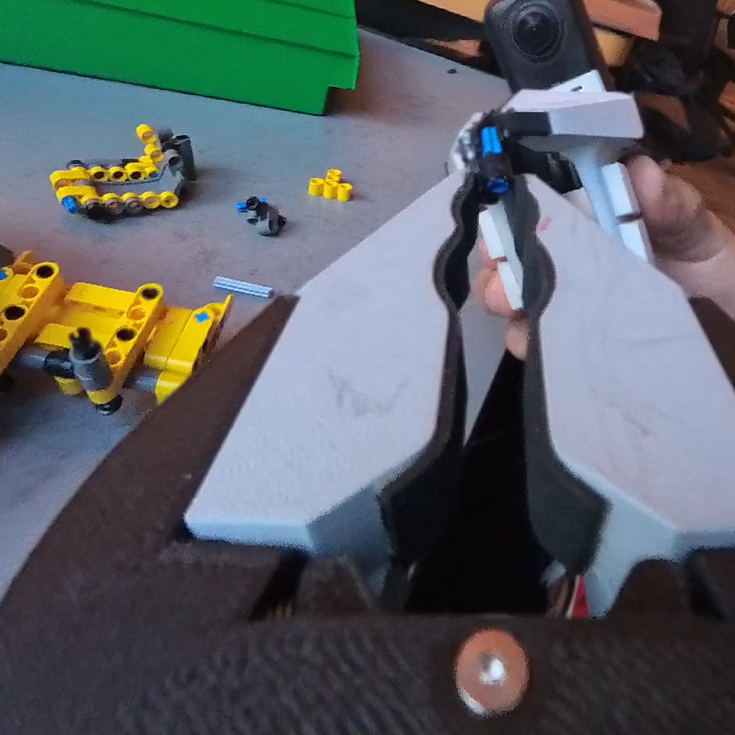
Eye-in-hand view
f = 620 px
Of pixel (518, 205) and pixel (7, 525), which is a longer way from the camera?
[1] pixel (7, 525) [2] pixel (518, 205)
1
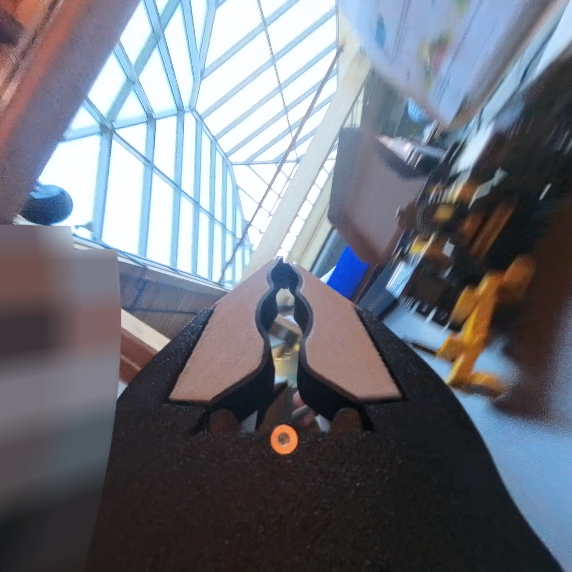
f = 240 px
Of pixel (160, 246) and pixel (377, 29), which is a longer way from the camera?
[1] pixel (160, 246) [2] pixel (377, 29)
1
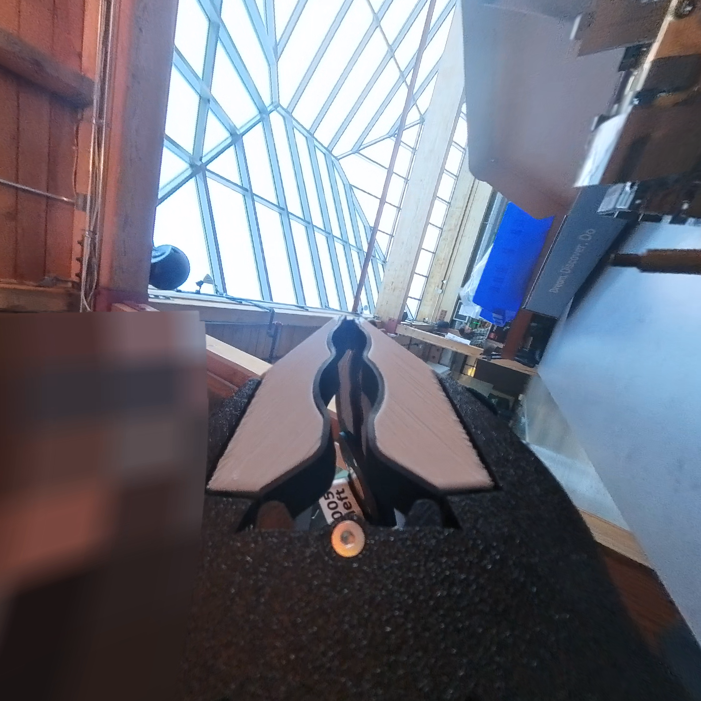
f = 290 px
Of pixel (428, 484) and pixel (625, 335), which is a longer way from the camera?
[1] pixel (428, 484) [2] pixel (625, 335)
2
